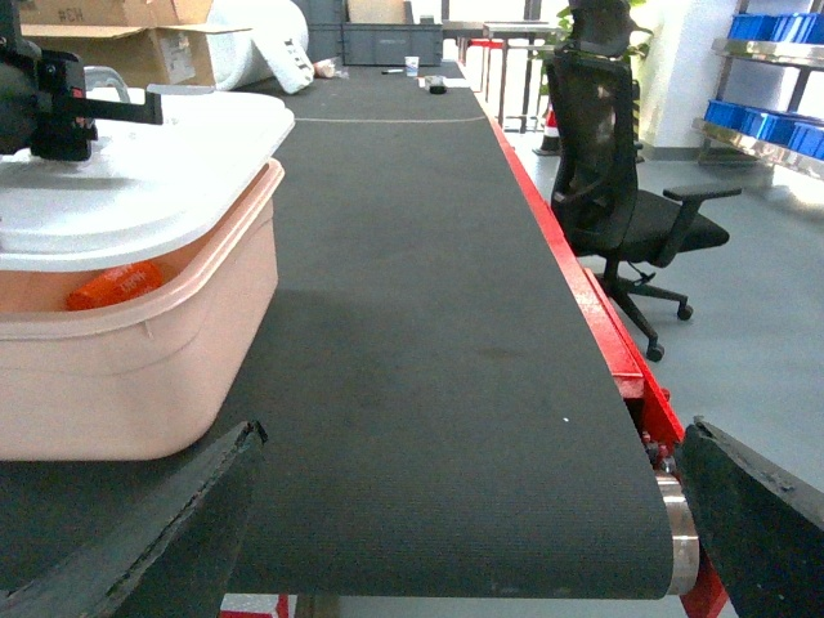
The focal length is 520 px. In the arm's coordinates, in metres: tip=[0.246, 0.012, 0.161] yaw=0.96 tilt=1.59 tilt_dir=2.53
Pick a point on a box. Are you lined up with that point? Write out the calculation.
Box: pixel (126, 380)
Where the gripper would land, going straight down: below the picture
Error right in the picture ≈ -0.188 m
Error up in the picture ≈ 0.171 m
Picture right, in the arm's axes = (cos(yaw), sin(yaw)) = (cos(0.96), sin(0.96)) = (0.574, 0.819)
Picture up, in the arm's axes = (-sin(yaw), cos(yaw)) = (-0.819, 0.574)
Move = error right × picture right + error up × picture up = -0.188 × (0.574, 0.819) + 0.171 × (-0.819, 0.574) = (-0.248, -0.056) m
Target = tip + move = (0.246, 0.012) + (-0.248, -0.056) = (-0.002, -0.044) m
Distance to move = √((-0.248)² + (-0.056)²) = 0.254 m
Lined up (within 0.02 m)? 0.254 ≥ 0.02, so no
